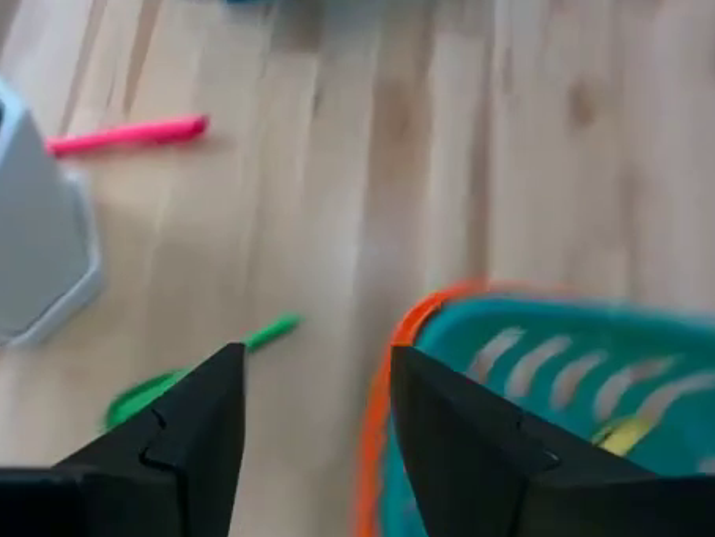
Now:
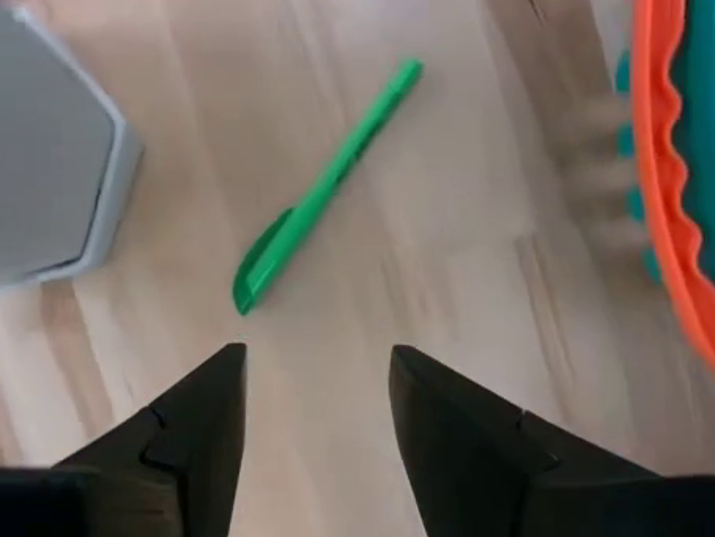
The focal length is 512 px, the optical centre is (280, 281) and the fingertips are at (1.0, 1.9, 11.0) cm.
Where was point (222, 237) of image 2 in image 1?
[122, 367]
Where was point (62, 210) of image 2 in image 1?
[25, 301]
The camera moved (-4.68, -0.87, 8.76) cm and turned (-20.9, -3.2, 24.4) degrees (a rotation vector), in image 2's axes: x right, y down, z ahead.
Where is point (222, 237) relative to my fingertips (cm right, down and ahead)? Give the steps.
Same point in image 1: (122, 367)
Lens distortion: small
Without the rotation = (122, 367) rotated by (20.9, 3.2, -24.4) degrees = (164, 234)
Shift in x = 164 - 222 = -58 px
Pixels from centre = 164 - 280 = -116 px
Depth = (focal length · move right - pixels from centre · move ahead) / shift = (512 · (-4.68) - (-116) · 8.76) / (-58) = (-2396.16 - (-1016.16)) / (-58) = -1380 / (-58) = 23.8 cm
Right of the camera = (x - centre x) · depth / focal length = (222 - 280) · 23.8 / 512 = -2.7 cm
Down from the camera = (y - centre y) · depth / focal length = (237 - 281) · 23.8 / 512 = -2.0 cm
Offset = (right, down, depth) - fingertips = (-2.7, -2.0, 23.8) - (1.0, 1.9, 11.0) = (-3.7, -3.9, 12.8) cm
Would closing now pinch that exact spot? no
